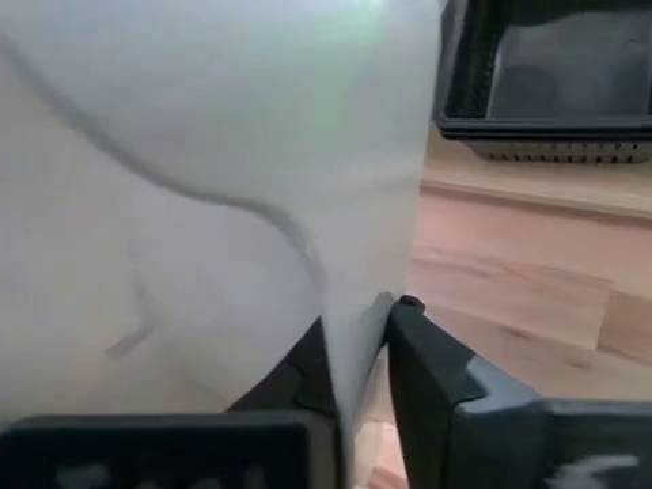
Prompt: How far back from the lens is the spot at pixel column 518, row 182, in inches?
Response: 12.7

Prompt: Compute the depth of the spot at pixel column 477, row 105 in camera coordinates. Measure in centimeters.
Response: 33.4

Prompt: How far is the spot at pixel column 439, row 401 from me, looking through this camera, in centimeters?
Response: 6.3

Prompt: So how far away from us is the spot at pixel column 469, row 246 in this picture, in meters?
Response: 0.323

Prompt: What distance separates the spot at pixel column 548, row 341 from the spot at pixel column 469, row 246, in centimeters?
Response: 8.2

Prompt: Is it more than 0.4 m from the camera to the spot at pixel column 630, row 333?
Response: No.

